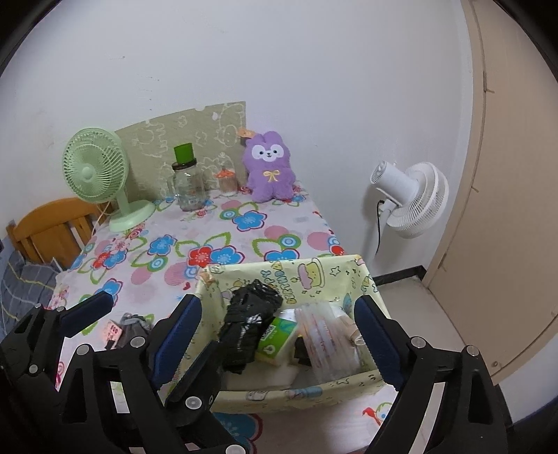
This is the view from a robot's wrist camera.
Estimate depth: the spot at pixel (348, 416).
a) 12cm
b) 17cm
b) 17cm
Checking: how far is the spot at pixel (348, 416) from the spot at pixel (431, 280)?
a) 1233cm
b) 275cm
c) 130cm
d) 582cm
c) 130cm
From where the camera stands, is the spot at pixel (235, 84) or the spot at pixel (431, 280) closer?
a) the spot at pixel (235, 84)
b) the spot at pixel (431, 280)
a) the spot at pixel (235, 84)
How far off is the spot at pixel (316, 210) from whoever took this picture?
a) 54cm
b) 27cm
a) 54cm
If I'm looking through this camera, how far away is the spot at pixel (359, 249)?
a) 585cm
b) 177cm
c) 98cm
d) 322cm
c) 98cm
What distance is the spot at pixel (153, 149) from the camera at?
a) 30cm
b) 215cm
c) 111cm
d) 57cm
d) 57cm
